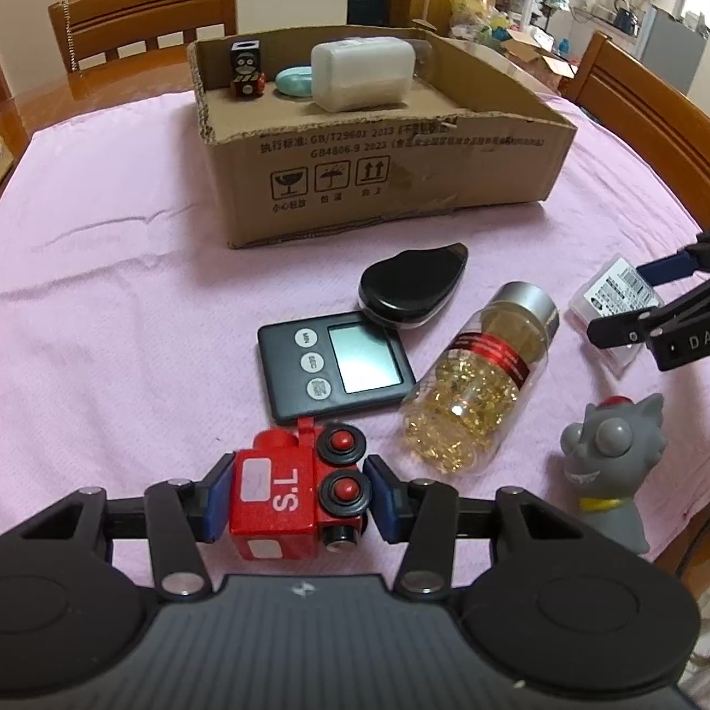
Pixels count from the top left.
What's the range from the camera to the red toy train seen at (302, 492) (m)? 0.126 m
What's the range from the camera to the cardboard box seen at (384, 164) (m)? 0.203 m
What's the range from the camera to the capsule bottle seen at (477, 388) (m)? 0.150 m
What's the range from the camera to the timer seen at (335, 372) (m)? 0.186 m
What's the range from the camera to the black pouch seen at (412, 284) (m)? 0.197 m
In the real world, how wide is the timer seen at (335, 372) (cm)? 6.8 cm
